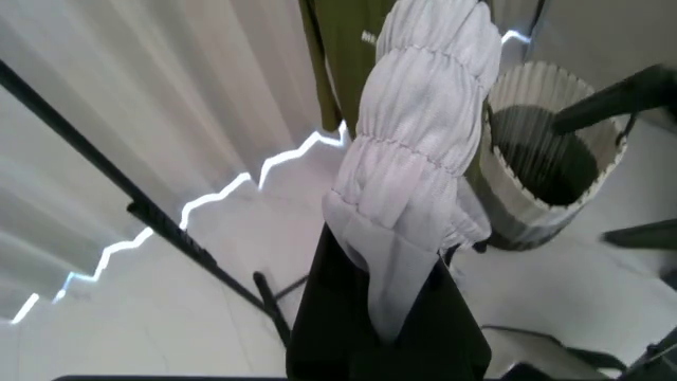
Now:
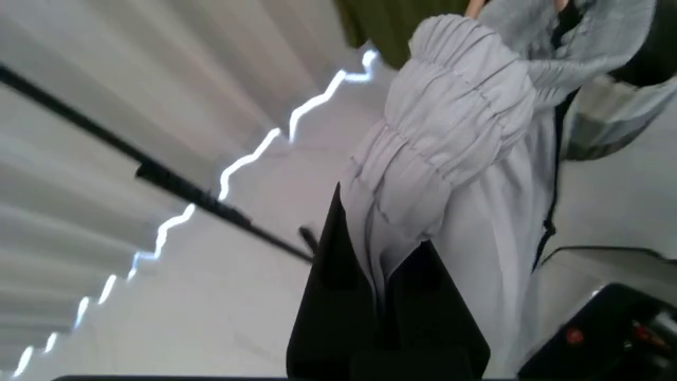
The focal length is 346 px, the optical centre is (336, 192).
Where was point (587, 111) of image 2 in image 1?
[516, 214]
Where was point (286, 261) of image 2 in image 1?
[235, 303]
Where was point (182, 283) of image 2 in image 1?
[118, 312]
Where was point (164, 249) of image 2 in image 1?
[104, 272]
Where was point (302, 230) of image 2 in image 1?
[255, 275]
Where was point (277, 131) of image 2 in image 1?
[247, 176]
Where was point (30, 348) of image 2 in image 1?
out of view
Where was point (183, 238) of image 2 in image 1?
[128, 264]
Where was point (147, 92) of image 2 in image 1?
[132, 119]
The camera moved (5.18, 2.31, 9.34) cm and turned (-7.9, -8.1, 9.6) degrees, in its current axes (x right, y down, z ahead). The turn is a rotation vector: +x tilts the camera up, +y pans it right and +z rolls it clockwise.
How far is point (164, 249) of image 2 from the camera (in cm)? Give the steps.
Match in image 1: (104, 272)
Lens distortion: small
With the camera's turn undone = (104, 272) rotated by (7.9, 8.1, -9.6) degrees = (185, 249)
Parallax in x = 185 - 164 = 21 px
Pixels from centre = 185 - 336 = -151 px
Depth = (focal length * move right - pixels from centre * move ahead) / parallax = (346 * 5.18 - (-151) * 9.34) / 21 = (1792.28 - (-1410.34)) / 21 = 3202.62 / 21 = 152.5 cm
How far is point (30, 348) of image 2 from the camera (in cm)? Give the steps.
Match in image 1: out of view, so can't triangulate
Depth ~ 152.9 cm
